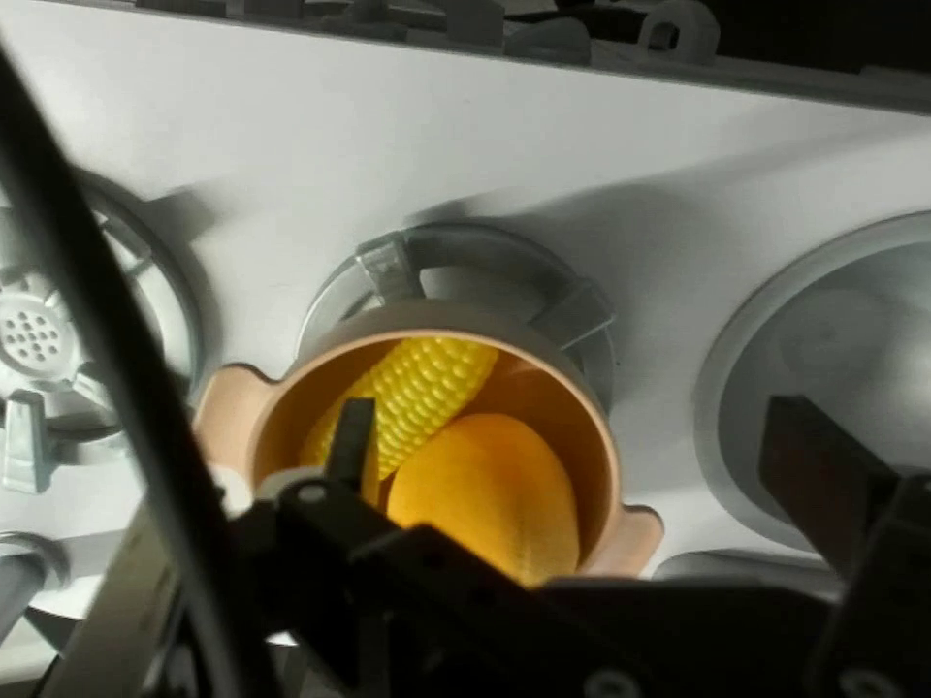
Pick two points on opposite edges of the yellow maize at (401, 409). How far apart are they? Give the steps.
Actual size ≈ 3.0 cm
Edge pixels: (367, 372), (428, 438)
Size in pixels = √((428 − 367)² + (438 − 372)²) = 90 px
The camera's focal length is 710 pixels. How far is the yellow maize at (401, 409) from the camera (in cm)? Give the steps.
Depth = focal length × actual size ÷ size in pixels = 710 × 3.0 ÷ 90 = 23.7 cm
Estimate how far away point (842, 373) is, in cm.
31.6
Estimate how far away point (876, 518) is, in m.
0.112
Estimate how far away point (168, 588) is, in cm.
9.1
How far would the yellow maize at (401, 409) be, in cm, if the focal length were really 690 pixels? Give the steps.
Depth = focal length × actual size ÷ size in pixels = 690 × 3.0 ÷ 90 = 23.0 cm
